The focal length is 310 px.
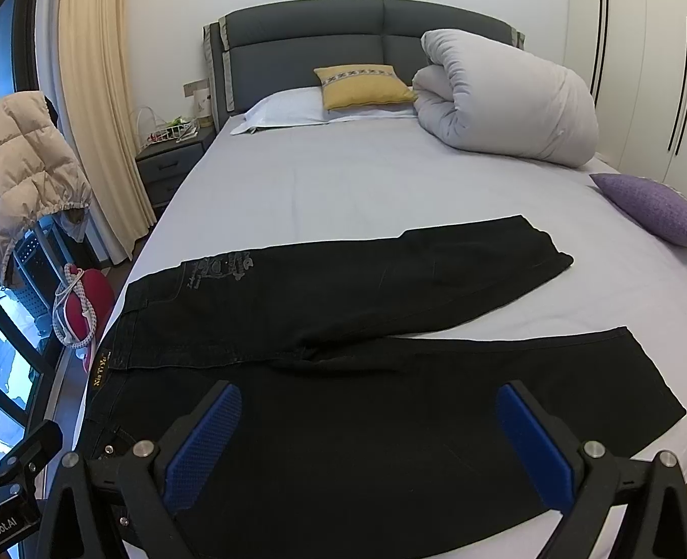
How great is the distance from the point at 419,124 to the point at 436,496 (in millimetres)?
1235

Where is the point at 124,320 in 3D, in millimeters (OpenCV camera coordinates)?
(-325, 56, 373)

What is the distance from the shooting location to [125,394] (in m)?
0.286

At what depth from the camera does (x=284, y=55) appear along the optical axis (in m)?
1.319

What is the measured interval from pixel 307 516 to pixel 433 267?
35.7 centimetres

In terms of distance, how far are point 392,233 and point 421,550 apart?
457 mm

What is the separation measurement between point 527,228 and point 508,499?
18.85 inches

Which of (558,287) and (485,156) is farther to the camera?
(485,156)

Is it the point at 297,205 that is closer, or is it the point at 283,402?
the point at 283,402

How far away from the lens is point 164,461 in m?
0.066

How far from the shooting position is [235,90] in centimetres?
139.2

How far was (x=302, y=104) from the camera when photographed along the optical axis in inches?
47.82

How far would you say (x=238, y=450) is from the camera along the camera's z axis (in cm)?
25.3

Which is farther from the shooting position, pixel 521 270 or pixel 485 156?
pixel 485 156

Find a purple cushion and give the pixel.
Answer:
(655,207)

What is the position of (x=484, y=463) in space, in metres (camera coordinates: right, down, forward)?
(0.128, 0.170, 0.228)

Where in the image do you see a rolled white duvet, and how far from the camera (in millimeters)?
[508, 94], 719 millimeters

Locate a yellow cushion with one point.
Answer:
(362, 85)

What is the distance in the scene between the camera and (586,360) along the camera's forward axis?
298mm

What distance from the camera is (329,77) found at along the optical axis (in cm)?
121.3
